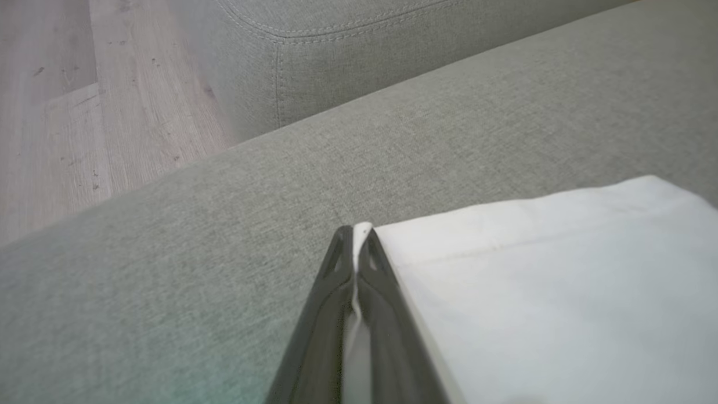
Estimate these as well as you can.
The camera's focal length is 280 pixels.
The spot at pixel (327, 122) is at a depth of 0.142 m.
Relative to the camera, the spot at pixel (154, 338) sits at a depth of 0.082 m.
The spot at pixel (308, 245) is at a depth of 0.099 m.
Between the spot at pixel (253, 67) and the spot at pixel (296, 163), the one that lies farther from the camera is the spot at pixel (253, 67).
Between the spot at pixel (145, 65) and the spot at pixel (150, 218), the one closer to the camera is the spot at pixel (150, 218).
